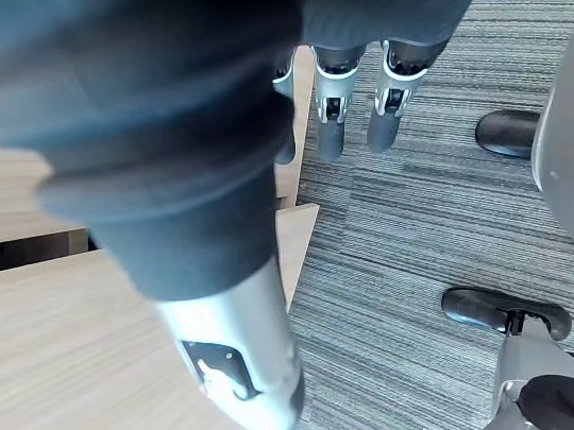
Is point column 279, row 47 or is point column 418, row 294 the farther one from the camera?
Point column 418, row 294
Is point column 505, row 328 or is point column 359, row 210 the farther one from the camera?
Point column 359, row 210
In this picture, how far from the camera is point column 507, row 178?
0.526 meters
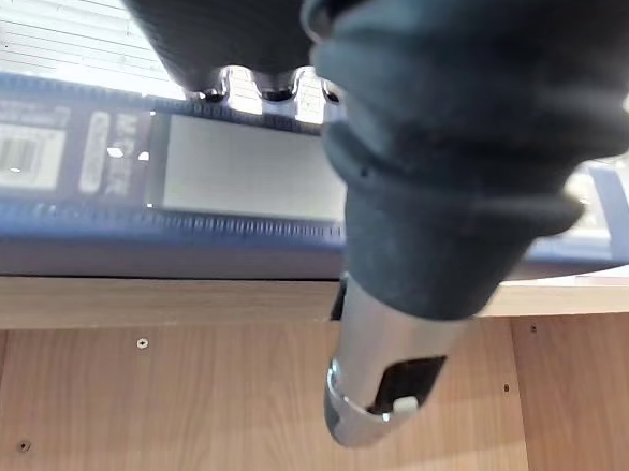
Is point column 553, row 438 or is point column 258, row 163 the farther one from the camera?
Point column 553, row 438
Is point column 330, row 261 or is point column 395, row 382 the farther one from the camera?
Point column 330, row 261
In this picture, how far from the camera is point column 386, row 224?
0.055 meters
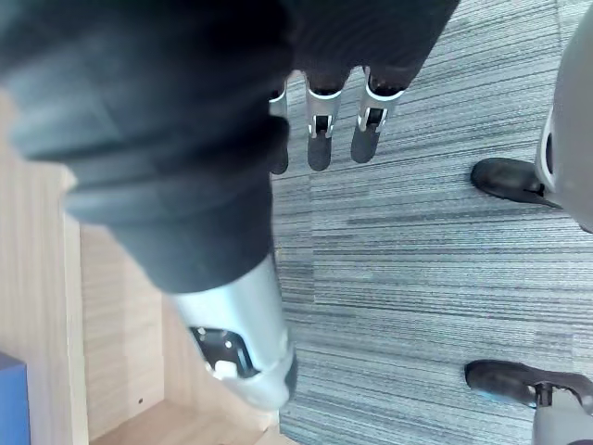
In this picture, how far from the camera is point column 485, row 296?
0.523 meters
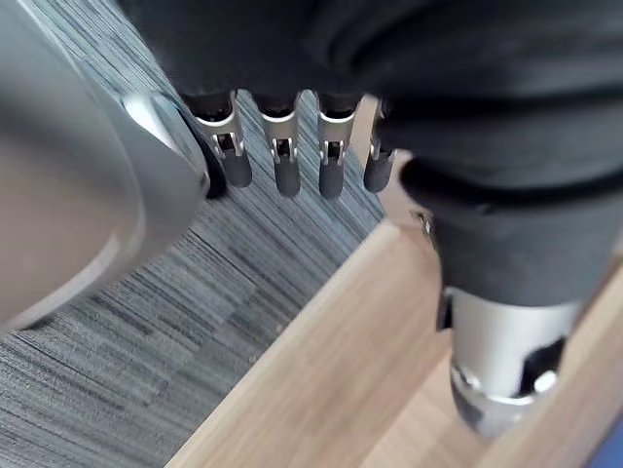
In this picture, how far from the camera is point column 399, row 409?
0.702 meters
